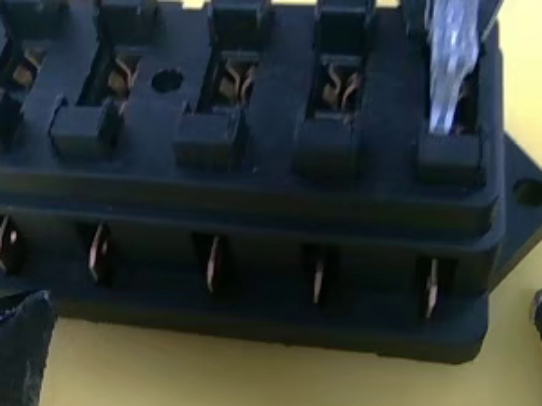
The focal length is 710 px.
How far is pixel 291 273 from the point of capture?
0.097 metres

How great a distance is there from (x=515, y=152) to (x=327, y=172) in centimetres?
4.0

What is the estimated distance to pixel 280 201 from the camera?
8.8 cm

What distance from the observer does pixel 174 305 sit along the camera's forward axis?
99 millimetres

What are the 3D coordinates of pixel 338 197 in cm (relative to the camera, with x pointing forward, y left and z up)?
(8.8, -0.8, 0.1)

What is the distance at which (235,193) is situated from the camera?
8.9 centimetres

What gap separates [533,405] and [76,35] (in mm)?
87

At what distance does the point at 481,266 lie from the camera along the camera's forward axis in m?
0.094

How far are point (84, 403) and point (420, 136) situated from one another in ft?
0.203

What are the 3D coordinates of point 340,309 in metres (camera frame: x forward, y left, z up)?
(0.097, -0.009, -0.015)

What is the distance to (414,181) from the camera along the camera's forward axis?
0.090 meters

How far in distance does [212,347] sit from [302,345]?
1.5 centimetres

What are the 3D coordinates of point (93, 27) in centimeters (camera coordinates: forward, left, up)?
(10.6, 2.7, 2.6)

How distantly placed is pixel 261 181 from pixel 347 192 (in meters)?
0.011

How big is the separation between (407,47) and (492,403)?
0.170 ft

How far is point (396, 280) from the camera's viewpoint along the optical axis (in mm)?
96

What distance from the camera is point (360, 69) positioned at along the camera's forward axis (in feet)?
0.320

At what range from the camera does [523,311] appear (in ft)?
0.360
